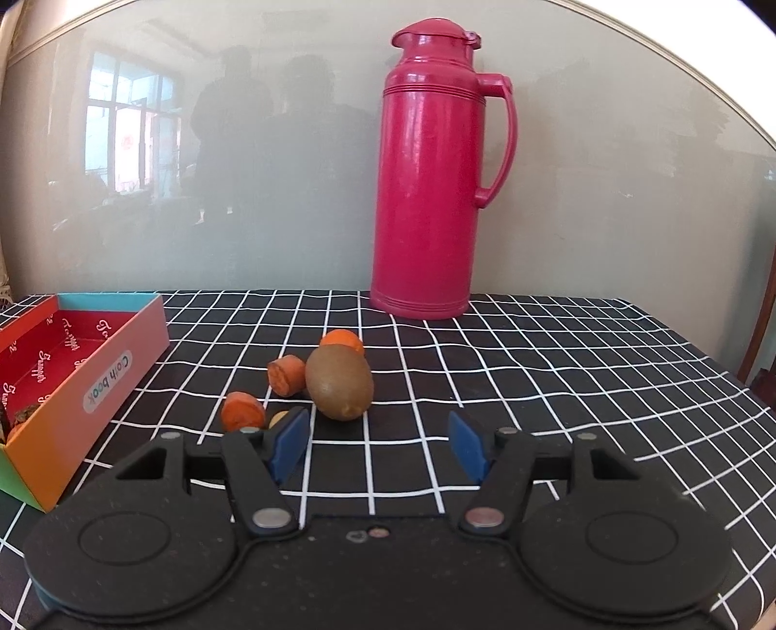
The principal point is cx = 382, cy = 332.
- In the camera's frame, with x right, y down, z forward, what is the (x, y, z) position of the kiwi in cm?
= -2.7, 3.6, 23.9
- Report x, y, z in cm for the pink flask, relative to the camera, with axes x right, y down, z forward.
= 5.1, -17.8, 37.3
